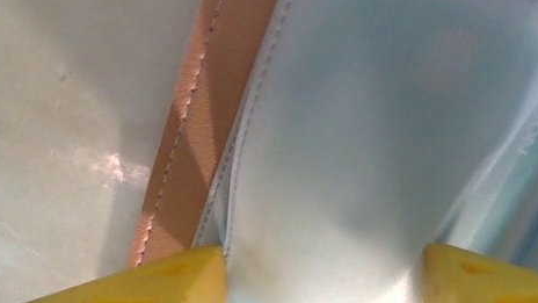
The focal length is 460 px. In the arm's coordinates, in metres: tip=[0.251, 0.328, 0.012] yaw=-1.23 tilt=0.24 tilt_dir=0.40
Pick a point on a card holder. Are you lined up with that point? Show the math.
Card holder: pixel (390, 102)
Spot straight below the gripper: (323, 268)
Gap right in the picture ~ 0.012 m
Gap up in the picture ~ 0.035 m
Picture right, in the arm's axes = (cos(yaw), sin(yaw)) = (cos(-1.23), sin(-1.23)) = (0.334, -0.942)
Picture up, in the arm's axes = (-sin(yaw), cos(yaw)) = (0.942, 0.334)
Move = gap right * picture right + gap up * picture up = 0.012 * (0.334, -0.942) + 0.035 * (0.942, 0.334) = (0.037, 0.000) m
New position = tip + move = (0.251, 0.328) + (0.037, 0.000) = (0.288, 0.328) m
Distance to move = sqrt(0.037**2 + 0.000**2) = 0.037 m
Lined up (within 0.02 m)? 0.037 >= 0.02, so no
